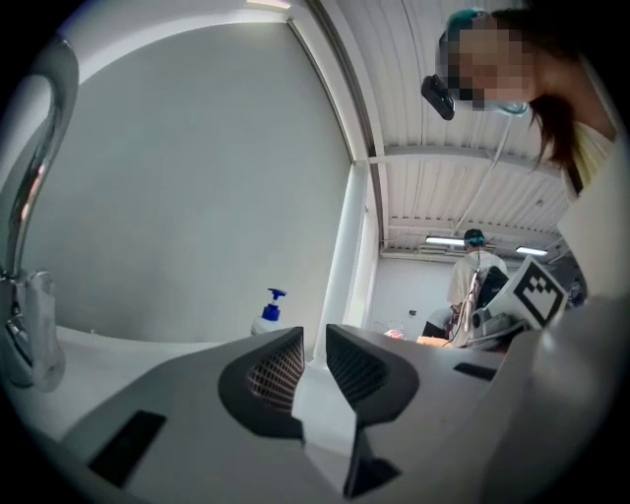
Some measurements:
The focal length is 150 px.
Between the spot at pixel (297, 173) and the bottle at (270, 313), the object deeper in the scene is the spot at pixel (297, 173).
The 3D distance between the bottle at (270, 313) and the spot at pixel (372, 215) comes to 2.616 m.
The actual distance between the spot at pixel (234, 257) and the spot at pixel (225, 299) is close to 0.134 m.
In this photo, of the spot at pixel (264, 301) and the spot at pixel (329, 226), the more distant one is the spot at pixel (329, 226).
The spot at pixel (234, 257) sits 0.430 m from the camera.
The spot at pixel (427, 220) is at a depth of 2.708 m.
Comparing the spot at pixel (372, 215) and the spot at pixel (225, 299), the more distant object is the spot at pixel (372, 215).
Measured point to point, the spot at pixel (264, 301) and the spot at pixel (427, 220) are 3.504 m apart.
